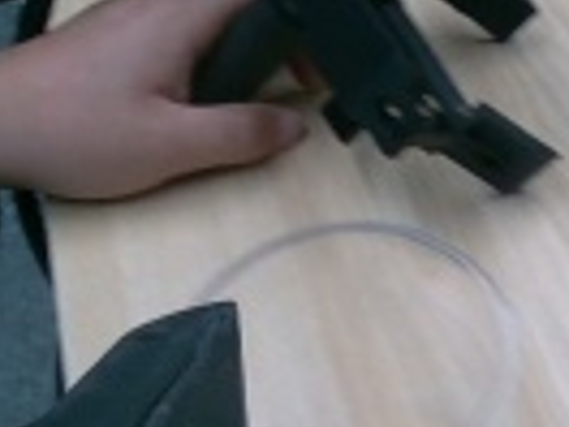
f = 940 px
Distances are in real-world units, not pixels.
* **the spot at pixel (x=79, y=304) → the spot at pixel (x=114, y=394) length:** 269 millimetres
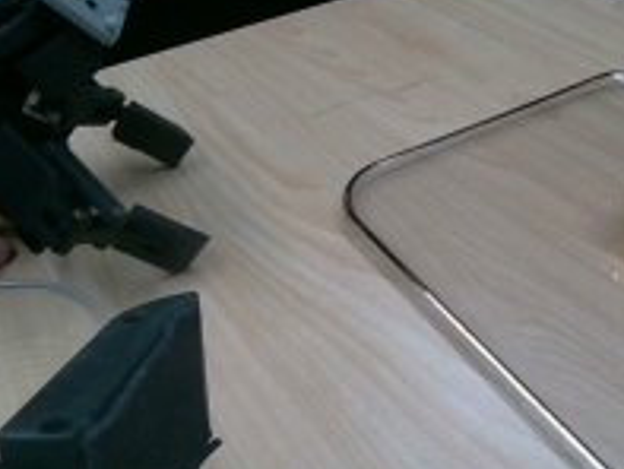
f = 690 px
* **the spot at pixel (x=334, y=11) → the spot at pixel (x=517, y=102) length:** 203 millimetres
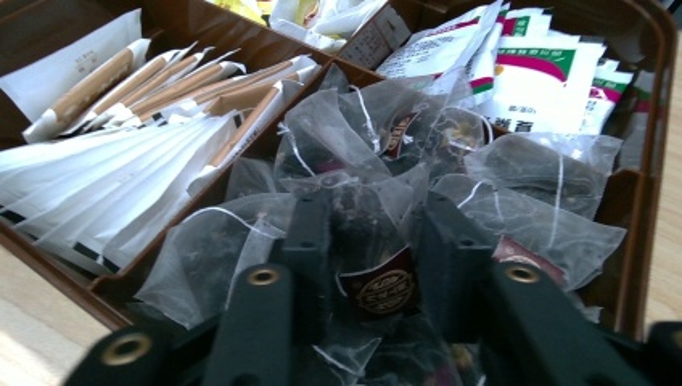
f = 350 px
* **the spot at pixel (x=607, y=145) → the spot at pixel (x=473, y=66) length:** 65 millimetres
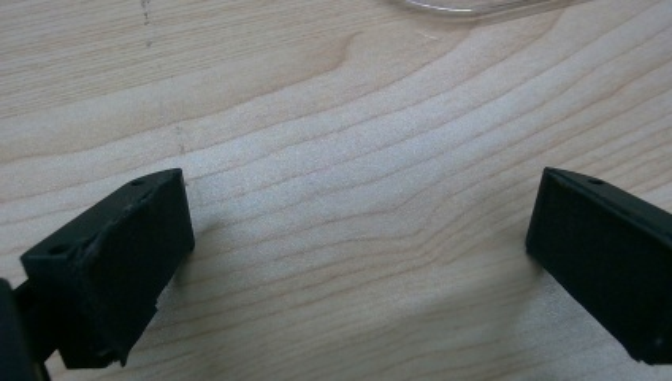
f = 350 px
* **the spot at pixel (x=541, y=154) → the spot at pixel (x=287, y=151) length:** 81 millimetres
